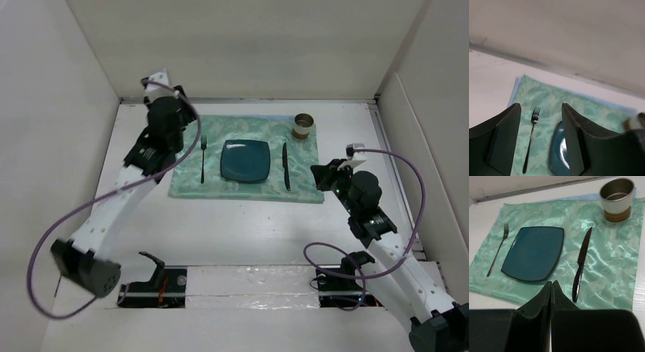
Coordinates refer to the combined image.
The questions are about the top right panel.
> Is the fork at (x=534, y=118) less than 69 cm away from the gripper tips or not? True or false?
true
